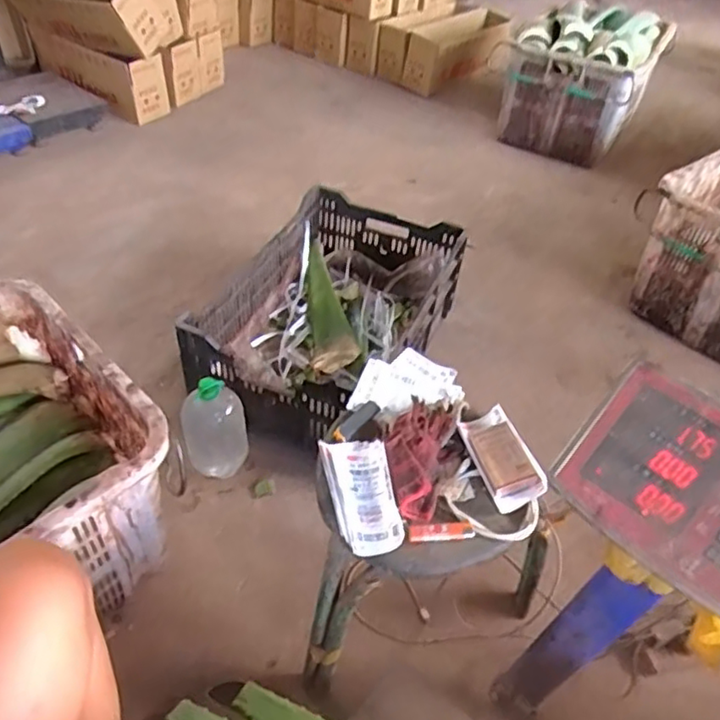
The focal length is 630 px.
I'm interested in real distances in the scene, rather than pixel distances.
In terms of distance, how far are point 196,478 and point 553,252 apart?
4.236 ft

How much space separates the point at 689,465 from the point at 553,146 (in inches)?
85.39

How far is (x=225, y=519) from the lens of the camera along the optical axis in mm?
1150

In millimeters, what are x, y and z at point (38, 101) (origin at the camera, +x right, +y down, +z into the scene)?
(-1172, -941, 2280)

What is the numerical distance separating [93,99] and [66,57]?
0.544ft

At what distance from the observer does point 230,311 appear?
1.355 meters

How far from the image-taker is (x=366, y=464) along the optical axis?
0.830m

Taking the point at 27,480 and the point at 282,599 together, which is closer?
the point at 27,480

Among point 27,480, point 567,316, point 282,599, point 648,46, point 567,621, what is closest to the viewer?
point 567,621

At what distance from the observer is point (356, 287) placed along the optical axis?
1.564 meters

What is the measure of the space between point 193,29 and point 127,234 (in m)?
1.216

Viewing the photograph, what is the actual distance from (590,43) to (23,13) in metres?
2.031

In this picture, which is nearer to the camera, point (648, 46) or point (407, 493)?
point (407, 493)

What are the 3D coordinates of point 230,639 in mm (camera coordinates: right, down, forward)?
(-212, 458, 1008)

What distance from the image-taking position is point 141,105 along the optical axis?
7.937 ft

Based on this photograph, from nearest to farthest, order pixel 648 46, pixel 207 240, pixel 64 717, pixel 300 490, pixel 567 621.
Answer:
pixel 64 717 < pixel 567 621 < pixel 300 490 < pixel 207 240 < pixel 648 46

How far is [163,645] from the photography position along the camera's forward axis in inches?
39.21

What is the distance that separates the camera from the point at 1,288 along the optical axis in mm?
1018

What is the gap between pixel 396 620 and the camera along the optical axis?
1032 mm

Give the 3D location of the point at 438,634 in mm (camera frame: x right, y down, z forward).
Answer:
(128, 452, 1024)

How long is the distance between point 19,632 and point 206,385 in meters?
0.598

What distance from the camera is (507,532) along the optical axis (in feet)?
2.536

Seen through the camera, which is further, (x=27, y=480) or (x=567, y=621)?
(x=27, y=480)
